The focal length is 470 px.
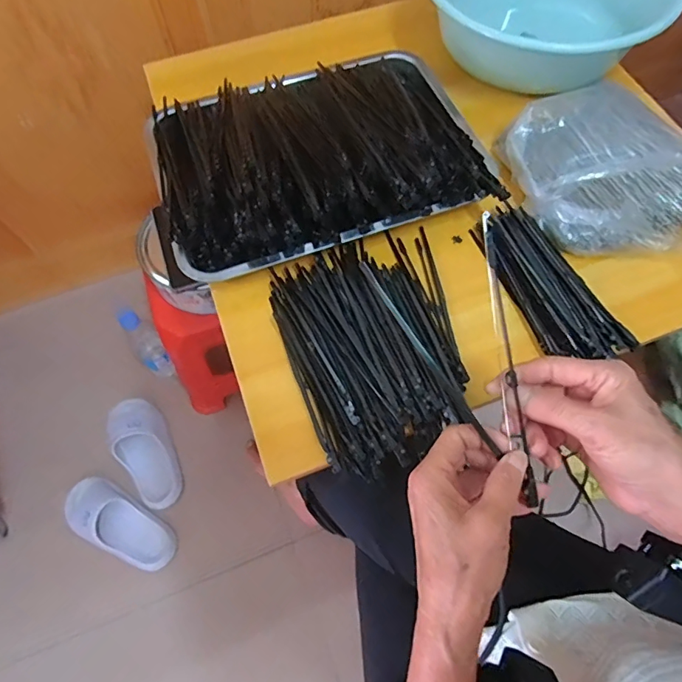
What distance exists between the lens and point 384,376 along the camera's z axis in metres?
0.417

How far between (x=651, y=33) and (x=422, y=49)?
0.269 metres

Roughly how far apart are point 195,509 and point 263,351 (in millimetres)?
569

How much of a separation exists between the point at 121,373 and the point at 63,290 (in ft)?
0.820

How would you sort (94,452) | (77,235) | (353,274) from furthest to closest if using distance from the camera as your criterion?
1. (94,452)
2. (77,235)
3. (353,274)

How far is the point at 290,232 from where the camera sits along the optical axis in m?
0.447

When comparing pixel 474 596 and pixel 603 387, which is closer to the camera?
pixel 474 596

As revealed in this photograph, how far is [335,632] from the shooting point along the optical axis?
0.786m

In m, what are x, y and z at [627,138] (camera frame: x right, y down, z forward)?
(0.322, -0.228, 0.530)

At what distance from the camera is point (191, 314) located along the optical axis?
2.452ft

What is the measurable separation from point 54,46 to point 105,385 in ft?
2.537

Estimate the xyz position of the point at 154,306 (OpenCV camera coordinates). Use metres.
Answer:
(-0.302, -0.056, 0.764)

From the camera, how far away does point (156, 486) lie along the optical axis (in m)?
0.893

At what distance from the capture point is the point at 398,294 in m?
0.470

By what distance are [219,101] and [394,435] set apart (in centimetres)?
43.1

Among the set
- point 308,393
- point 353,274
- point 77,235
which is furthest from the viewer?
point 77,235

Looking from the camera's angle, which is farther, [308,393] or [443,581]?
[308,393]

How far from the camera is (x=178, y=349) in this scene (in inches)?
30.05

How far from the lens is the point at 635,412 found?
274 millimetres

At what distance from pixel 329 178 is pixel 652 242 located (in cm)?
32.8

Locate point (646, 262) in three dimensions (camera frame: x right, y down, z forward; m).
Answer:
(0.316, -0.081, 0.488)

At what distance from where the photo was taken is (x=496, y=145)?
558 millimetres
